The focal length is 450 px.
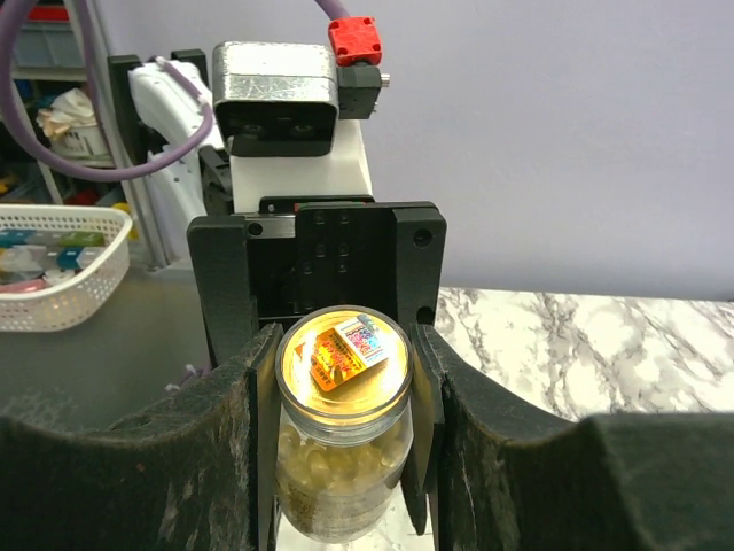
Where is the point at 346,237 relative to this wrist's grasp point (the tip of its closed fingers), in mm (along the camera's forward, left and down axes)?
(40, 3, -35)

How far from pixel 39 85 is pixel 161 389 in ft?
7.249

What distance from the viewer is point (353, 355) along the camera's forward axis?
0.129 meters

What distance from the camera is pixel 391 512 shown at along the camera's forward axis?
43.6cm

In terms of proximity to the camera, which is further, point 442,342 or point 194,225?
point 194,225

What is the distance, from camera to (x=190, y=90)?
405 millimetres

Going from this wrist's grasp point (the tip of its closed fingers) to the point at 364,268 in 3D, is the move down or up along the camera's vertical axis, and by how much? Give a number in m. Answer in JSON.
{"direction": "up", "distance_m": 0.022}

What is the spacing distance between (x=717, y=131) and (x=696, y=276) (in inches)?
9.70

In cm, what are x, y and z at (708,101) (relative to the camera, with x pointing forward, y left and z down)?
(59.1, -44.9, -23.3)

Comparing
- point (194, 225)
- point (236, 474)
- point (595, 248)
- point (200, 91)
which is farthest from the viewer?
point (595, 248)

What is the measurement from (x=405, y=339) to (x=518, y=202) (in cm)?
60.7

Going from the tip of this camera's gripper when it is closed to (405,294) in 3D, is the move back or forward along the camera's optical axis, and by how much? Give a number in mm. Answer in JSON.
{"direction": "forward", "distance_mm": 36}

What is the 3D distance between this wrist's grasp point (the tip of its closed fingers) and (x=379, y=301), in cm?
5.7

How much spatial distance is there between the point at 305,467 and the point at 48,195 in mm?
2805

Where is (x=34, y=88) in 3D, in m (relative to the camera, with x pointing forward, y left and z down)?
(2.059, 1.543, -0.870)

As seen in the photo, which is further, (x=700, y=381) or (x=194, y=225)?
(x=700, y=381)

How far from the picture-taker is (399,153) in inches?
25.73

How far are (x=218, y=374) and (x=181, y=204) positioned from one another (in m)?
0.426

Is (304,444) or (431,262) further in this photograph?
(431,262)

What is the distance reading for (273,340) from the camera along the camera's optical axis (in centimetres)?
12.7

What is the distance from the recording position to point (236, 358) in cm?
11.1

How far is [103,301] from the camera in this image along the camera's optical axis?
0.668 m

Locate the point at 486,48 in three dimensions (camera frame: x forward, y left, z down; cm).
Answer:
(57.0, -15.0, -29.1)

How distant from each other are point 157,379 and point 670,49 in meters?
0.764

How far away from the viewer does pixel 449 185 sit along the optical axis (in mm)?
677

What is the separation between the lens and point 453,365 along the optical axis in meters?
0.104

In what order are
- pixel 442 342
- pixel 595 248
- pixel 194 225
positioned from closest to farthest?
pixel 442 342 < pixel 194 225 < pixel 595 248
